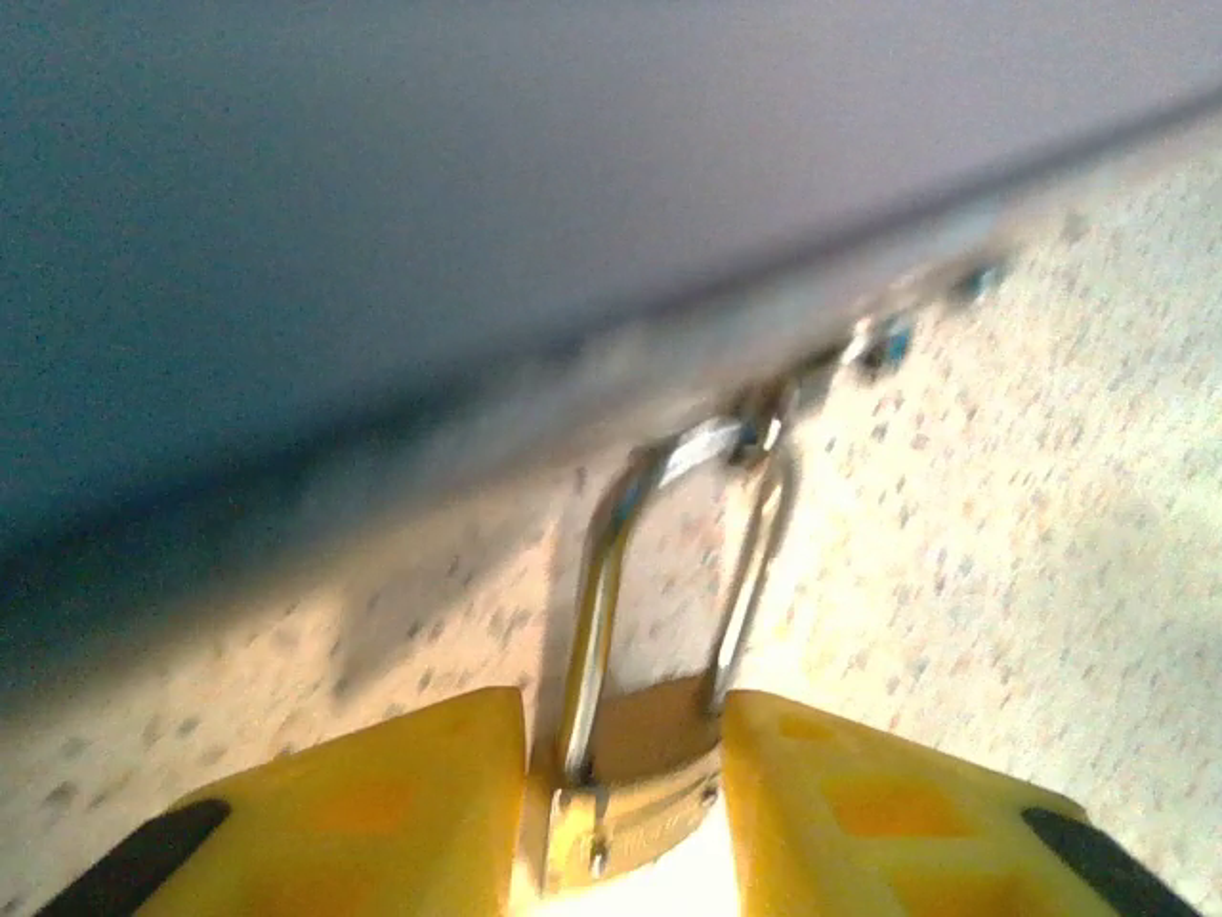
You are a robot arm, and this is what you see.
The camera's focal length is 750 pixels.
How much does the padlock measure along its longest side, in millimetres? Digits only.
77
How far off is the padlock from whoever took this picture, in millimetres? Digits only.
97
